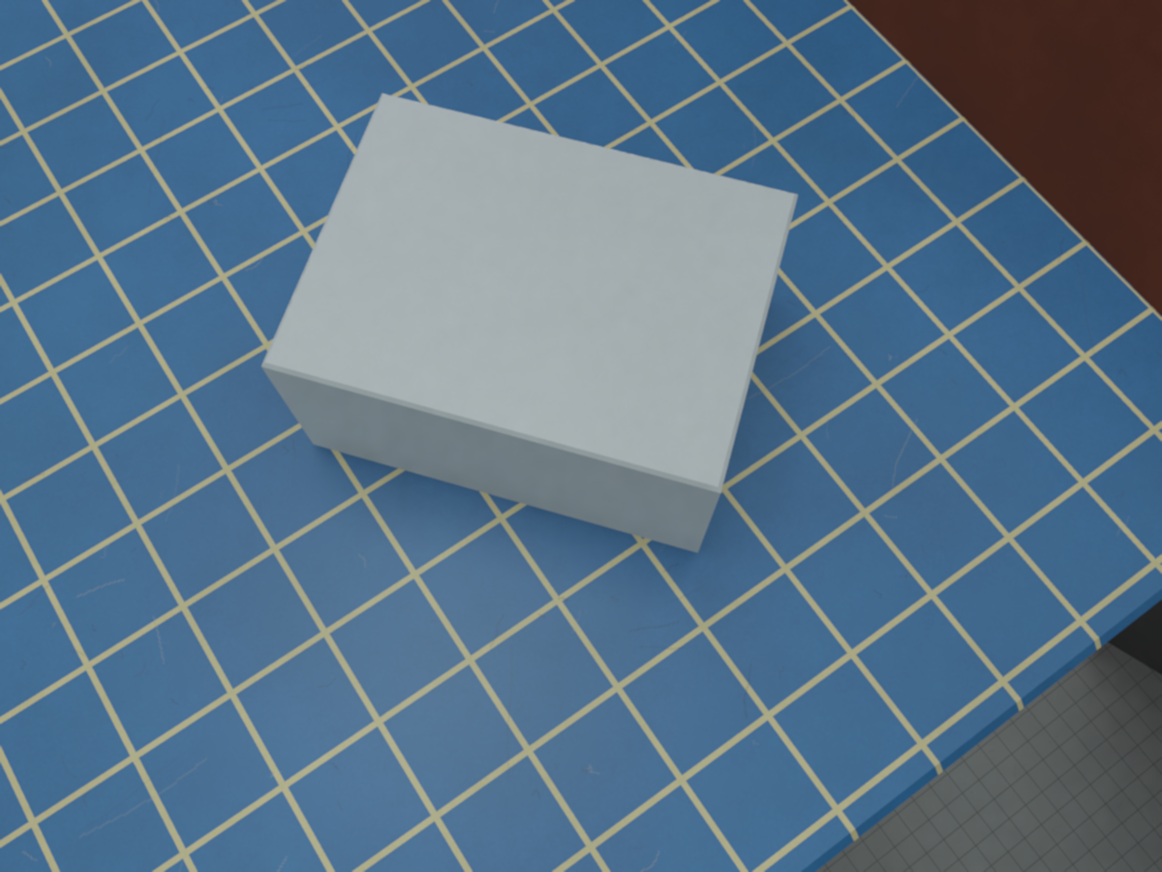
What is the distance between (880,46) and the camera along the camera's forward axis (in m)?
0.295

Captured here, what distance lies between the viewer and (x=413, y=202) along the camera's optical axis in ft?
0.735

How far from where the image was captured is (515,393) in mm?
208

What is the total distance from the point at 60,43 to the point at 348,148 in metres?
0.090

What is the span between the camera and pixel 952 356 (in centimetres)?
26.1

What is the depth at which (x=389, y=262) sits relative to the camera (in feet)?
0.718

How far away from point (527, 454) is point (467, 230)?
4.9 cm

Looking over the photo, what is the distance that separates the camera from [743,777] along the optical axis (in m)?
0.225

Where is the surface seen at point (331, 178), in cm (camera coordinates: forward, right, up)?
(28.0, -6.6, 6.8)

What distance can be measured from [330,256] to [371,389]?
3.2cm

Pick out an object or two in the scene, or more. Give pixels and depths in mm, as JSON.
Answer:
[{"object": "box", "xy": [534, 319], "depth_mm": 214}]

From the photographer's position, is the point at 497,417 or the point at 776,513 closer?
the point at 497,417

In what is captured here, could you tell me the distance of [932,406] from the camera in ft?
0.840

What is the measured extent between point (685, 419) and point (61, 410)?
154 mm

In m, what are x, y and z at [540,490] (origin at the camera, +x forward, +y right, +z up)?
(0.233, -0.009, -0.012)

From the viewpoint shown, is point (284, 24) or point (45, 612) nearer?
point (45, 612)

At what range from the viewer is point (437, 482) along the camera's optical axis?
250mm
